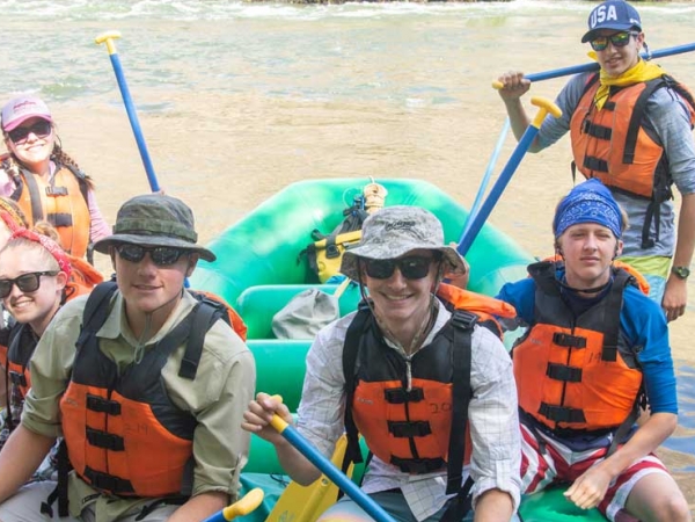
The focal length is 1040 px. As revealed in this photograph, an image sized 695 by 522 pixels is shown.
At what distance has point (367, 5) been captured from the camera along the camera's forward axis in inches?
840

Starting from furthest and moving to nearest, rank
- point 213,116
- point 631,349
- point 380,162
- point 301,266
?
1. point 213,116
2. point 380,162
3. point 301,266
4. point 631,349

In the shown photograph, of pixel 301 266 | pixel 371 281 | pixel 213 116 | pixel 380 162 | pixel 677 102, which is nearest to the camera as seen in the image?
pixel 371 281

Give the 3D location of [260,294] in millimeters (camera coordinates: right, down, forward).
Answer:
(-299, 113, 3567)

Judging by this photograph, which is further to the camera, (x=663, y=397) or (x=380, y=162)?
(x=380, y=162)

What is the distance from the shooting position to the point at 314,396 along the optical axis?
218 centimetres

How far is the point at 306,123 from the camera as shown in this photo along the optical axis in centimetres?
1029

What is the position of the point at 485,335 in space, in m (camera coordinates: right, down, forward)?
(0.28, 0.15, 2.14)

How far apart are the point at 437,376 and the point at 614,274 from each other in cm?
62

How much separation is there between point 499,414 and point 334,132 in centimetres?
793

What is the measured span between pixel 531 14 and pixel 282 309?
1728 centimetres

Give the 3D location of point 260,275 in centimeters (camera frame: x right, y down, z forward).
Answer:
(-35, 6, 415)

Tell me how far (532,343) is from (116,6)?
1949 centimetres

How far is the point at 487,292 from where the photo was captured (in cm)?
371

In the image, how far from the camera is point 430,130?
9.96m

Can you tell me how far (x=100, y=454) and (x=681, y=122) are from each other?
75.3 inches

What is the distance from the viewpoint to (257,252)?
166 inches

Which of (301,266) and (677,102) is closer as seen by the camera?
(677,102)

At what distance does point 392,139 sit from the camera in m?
9.58

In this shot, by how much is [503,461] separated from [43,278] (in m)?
1.14

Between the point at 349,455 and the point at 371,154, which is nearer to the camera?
the point at 349,455

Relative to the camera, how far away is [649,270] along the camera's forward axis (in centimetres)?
311

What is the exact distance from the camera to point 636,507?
2.34m
